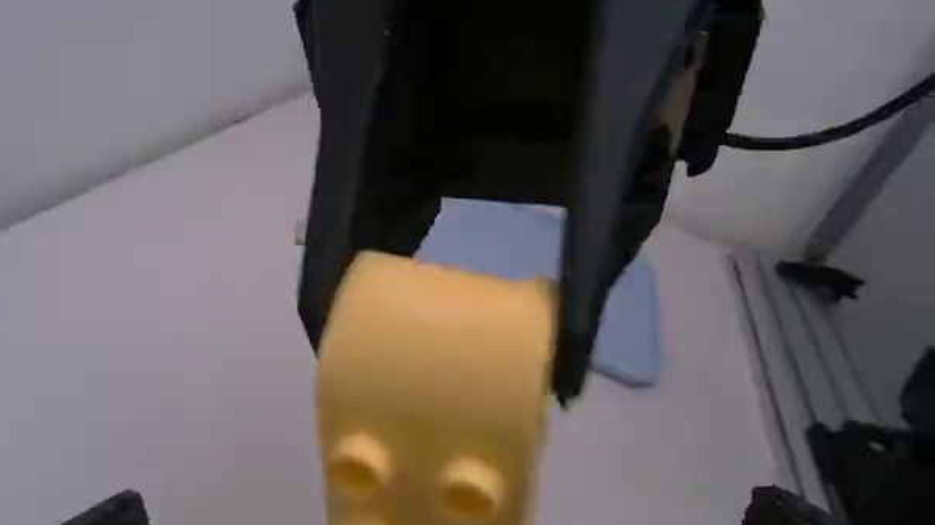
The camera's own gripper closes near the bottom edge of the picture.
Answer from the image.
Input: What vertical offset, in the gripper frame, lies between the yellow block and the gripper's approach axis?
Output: Up by 28 millimetres
